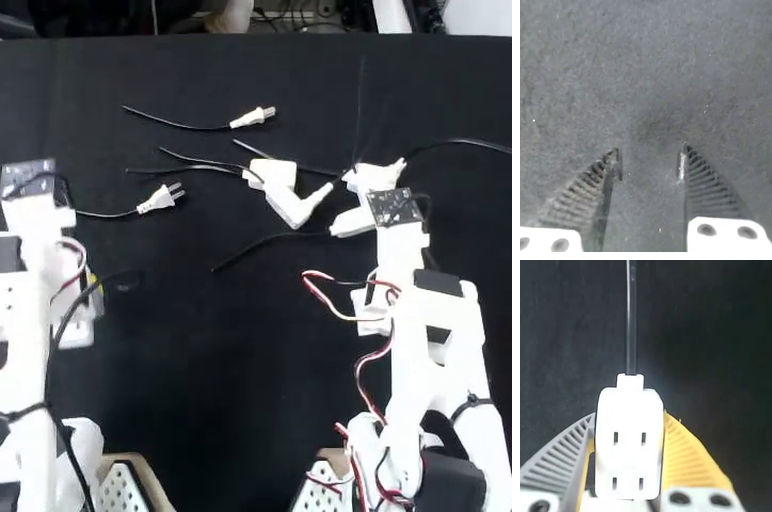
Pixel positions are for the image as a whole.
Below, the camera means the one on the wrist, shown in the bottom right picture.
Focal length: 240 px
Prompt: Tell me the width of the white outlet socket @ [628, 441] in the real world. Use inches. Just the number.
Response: 1.3

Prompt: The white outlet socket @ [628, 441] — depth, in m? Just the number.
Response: 0.116

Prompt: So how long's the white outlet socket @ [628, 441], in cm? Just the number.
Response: 6.3

